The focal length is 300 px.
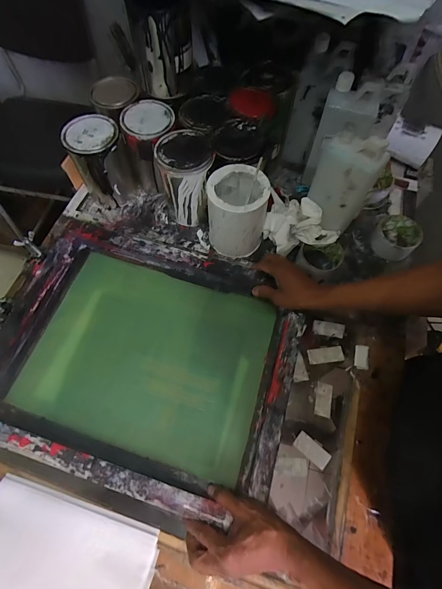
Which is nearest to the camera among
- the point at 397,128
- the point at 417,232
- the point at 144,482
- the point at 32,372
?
the point at 144,482

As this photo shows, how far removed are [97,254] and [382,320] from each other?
0.570 metres

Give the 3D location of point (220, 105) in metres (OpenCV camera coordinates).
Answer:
(0.000, -0.385, 0.619)

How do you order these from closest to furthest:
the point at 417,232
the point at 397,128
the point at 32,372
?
the point at 32,372 < the point at 417,232 < the point at 397,128

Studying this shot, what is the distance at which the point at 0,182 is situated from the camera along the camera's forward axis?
91.1 centimetres

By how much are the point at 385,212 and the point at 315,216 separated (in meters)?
0.220

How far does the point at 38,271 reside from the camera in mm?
578

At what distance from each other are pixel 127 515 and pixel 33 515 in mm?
133

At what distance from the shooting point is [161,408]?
0.505 meters

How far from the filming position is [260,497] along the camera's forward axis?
1.398ft

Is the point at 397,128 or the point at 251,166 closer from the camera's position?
the point at 251,166

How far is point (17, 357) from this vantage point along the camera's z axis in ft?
1.761

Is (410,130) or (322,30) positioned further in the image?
(410,130)

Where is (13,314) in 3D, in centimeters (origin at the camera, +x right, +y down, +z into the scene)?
(-36.3, 3.4, 53.3)

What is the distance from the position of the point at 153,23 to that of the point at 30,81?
71.6 cm

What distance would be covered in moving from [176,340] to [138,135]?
388mm

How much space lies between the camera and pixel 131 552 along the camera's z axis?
0.422 metres

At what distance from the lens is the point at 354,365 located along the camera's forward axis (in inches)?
21.14

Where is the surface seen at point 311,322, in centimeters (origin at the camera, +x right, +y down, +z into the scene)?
(16.9, 5.2, 56.9)

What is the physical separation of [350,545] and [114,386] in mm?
420

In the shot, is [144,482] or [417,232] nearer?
[144,482]

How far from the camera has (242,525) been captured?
391mm

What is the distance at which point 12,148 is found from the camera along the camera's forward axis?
2.896 feet
